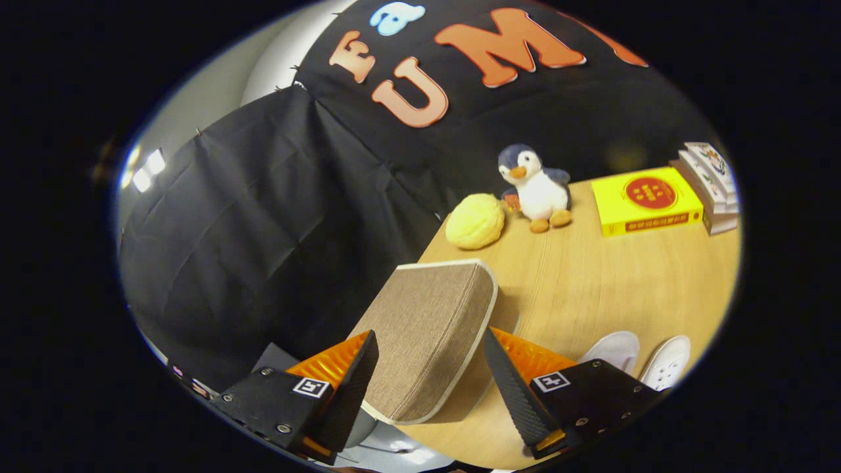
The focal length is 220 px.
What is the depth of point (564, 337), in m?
0.248
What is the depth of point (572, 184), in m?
0.498
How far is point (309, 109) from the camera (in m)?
0.830
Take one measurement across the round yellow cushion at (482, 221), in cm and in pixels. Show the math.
True size ≈ 14.6 cm
Opposite edges: (447, 221), (504, 221)
Apparent size = 504 − 447 = 57 px
